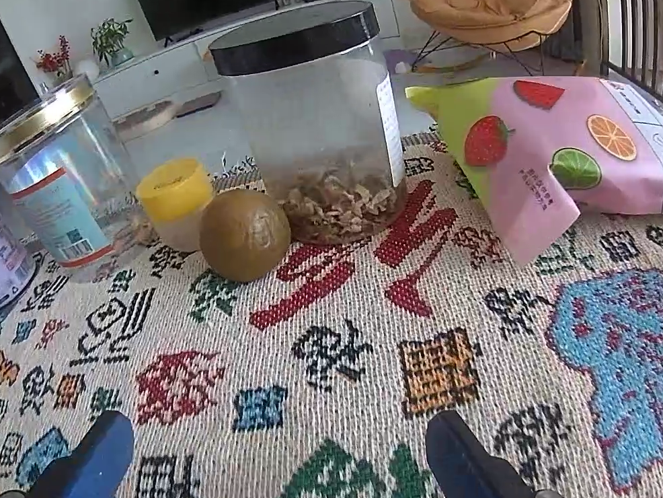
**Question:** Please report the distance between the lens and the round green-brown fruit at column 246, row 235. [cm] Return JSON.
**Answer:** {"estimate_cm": 20.1}

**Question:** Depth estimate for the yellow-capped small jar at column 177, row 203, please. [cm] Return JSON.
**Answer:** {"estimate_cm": 23.8}

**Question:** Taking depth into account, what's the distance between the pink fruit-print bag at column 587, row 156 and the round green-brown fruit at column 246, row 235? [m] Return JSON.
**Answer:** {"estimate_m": 0.174}

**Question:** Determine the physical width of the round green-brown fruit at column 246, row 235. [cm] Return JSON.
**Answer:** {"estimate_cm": 4.8}

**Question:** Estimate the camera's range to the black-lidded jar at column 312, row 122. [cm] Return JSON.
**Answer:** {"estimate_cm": 18.7}

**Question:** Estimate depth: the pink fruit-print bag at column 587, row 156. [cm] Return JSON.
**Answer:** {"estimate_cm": 14.5}

